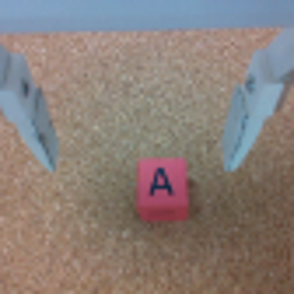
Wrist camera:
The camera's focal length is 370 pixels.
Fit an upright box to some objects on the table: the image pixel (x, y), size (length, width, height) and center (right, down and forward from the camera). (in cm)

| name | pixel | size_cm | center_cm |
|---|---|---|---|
| pink letter cube | [162, 194] | [3.9, 3.6, 3.3] | [1.2, 3.3, 27.3] |

